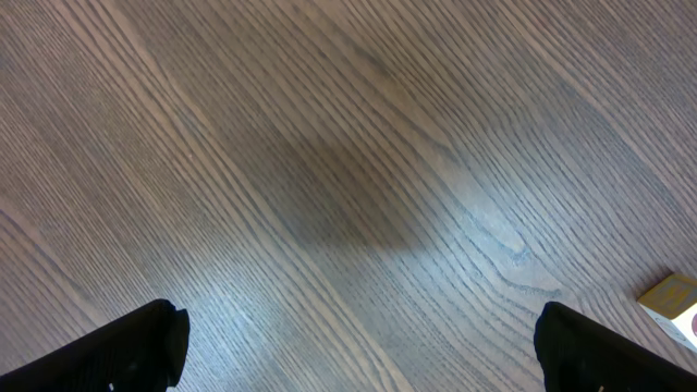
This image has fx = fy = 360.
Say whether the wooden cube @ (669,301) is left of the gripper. no
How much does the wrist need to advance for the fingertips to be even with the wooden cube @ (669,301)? 92 mm
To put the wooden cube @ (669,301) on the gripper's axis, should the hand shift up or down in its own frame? down
